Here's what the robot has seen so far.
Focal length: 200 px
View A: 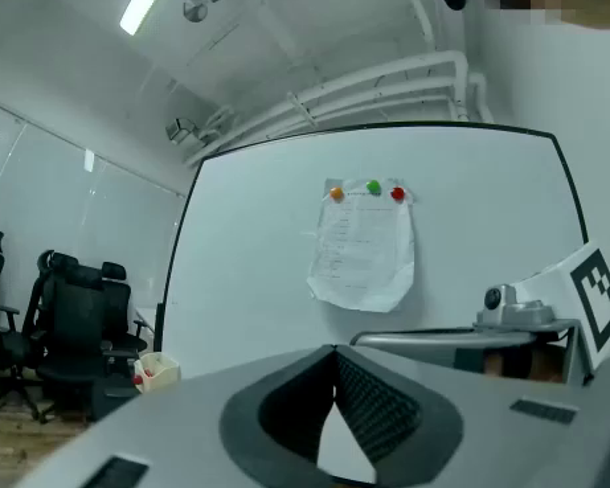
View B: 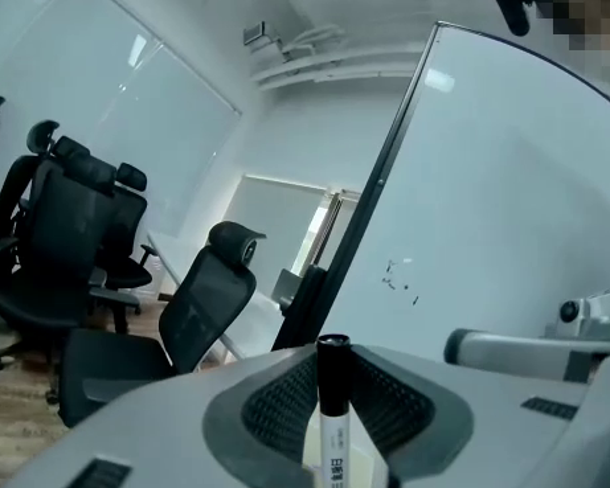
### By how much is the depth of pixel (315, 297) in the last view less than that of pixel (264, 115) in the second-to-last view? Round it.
1.5 m

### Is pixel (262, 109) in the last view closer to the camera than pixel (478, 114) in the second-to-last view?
no

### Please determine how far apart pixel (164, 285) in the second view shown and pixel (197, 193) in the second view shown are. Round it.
1.1 m

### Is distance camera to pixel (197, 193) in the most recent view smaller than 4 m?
yes

